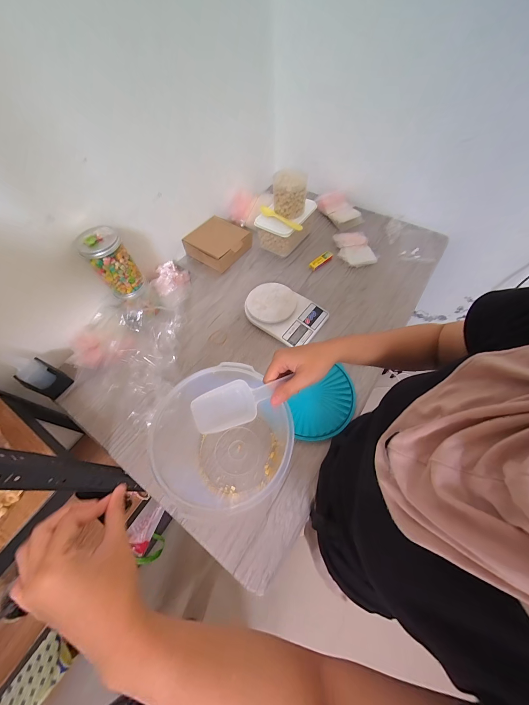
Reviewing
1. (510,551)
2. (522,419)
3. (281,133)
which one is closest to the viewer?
(510,551)

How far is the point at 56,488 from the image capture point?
0.42m

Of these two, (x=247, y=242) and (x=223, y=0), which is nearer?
(x=223, y=0)

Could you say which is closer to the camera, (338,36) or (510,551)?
(510,551)

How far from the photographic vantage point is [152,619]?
20.5 cm

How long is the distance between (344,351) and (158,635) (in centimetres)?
32.2

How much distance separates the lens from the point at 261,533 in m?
0.45

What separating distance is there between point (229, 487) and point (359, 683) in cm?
31.9

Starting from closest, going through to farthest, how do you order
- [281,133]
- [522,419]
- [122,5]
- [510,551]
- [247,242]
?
[510,551]
[522,419]
[122,5]
[281,133]
[247,242]

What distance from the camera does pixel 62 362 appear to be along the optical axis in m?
0.62

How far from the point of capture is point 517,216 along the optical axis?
73.9cm

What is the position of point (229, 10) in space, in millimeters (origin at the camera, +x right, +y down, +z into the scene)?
(-42, -408, 300)

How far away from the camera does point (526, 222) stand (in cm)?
74.9

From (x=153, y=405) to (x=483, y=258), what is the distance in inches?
45.04

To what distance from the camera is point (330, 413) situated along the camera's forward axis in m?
0.55

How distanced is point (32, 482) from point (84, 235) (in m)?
0.47

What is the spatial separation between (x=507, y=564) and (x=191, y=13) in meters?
0.65

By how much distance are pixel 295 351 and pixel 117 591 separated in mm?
272

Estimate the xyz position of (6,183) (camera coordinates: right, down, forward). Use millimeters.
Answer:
(-483, -316, 471)

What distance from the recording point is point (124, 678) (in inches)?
7.14

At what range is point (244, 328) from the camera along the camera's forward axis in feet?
2.22

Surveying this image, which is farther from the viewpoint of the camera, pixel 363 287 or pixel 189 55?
pixel 363 287

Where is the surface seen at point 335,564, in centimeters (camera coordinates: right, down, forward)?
(11.1, 33.5, 39.7)
